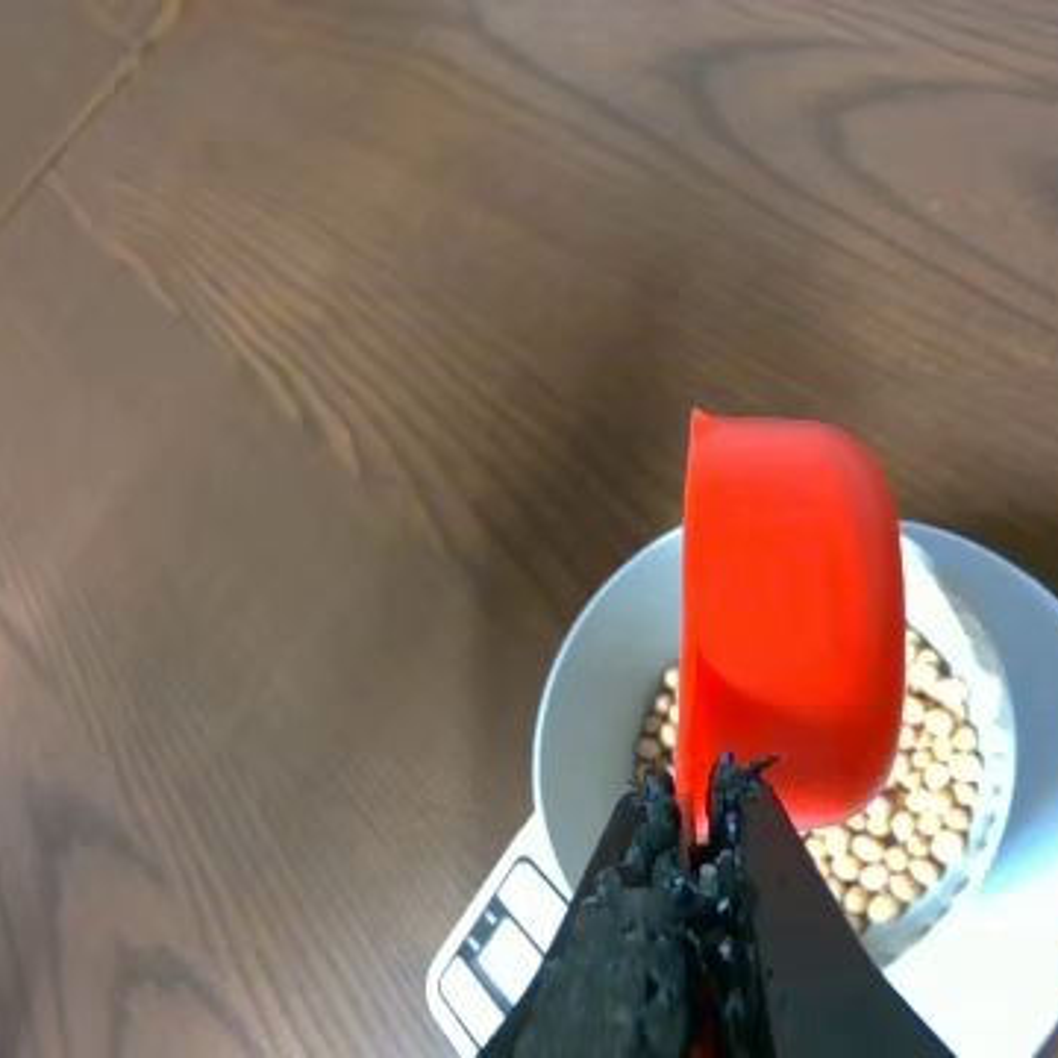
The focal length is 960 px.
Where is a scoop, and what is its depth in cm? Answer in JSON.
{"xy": [792, 530], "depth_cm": 12.9}
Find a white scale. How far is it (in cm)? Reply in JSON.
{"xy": [994, 971], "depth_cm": 22.7}
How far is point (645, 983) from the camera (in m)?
0.06
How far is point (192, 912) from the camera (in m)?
0.39
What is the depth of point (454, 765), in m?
0.36
